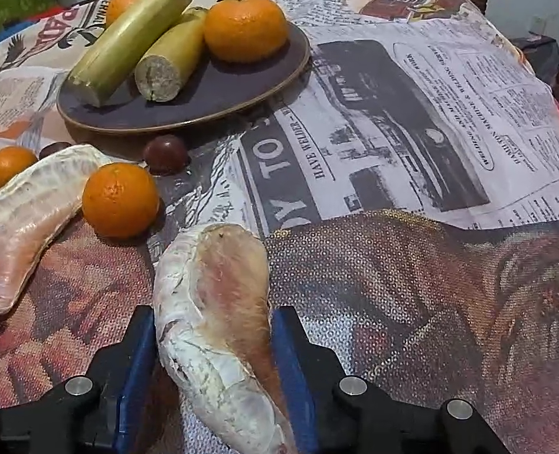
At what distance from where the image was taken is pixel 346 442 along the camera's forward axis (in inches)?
2.65

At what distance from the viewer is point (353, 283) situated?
14.3cm

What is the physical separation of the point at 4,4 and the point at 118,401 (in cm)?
169.5

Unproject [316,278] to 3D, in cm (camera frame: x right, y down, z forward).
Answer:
(1.5, 2.0, 14.5)

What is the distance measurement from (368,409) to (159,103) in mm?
225

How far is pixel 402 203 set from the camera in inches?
6.66

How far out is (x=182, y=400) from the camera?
11.4 centimetres

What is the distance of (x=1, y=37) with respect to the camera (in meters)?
0.736

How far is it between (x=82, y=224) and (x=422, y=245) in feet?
0.537

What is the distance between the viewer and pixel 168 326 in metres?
0.101

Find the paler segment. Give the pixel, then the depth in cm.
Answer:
(216, 310), 11.1 cm

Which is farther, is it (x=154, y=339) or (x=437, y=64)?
(x=437, y=64)

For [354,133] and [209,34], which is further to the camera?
[209,34]

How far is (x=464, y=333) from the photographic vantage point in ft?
0.459

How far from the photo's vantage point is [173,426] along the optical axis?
0.107 metres

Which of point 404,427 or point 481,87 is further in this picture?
point 481,87

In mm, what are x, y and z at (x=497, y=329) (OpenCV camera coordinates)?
(105, 46, 146)

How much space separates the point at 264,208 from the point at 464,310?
0.342ft
